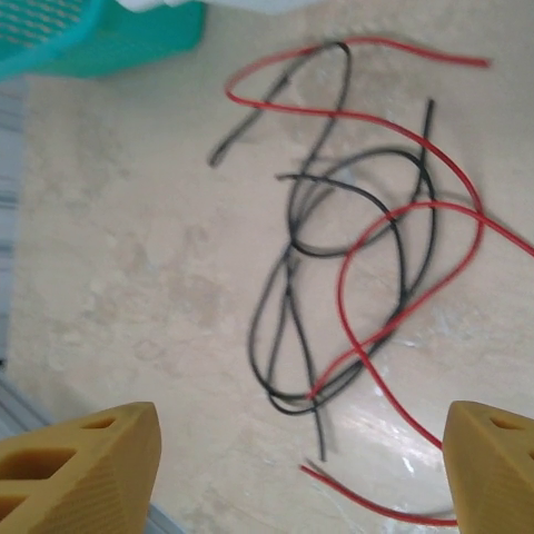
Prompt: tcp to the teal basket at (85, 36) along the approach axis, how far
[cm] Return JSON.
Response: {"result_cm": 24.5}

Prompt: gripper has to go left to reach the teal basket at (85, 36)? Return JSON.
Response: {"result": true}

